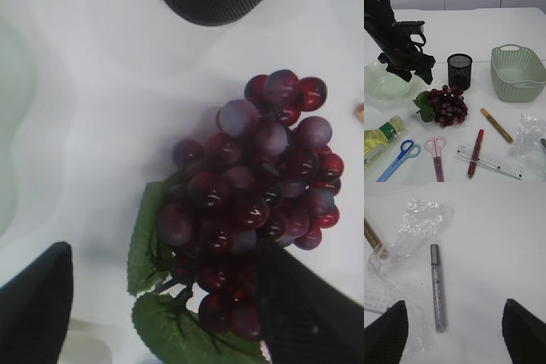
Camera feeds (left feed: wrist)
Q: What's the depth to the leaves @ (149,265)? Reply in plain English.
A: Around 18.2 cm.
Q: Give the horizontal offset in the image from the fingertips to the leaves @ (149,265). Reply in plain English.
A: That's 0.7 cm left.
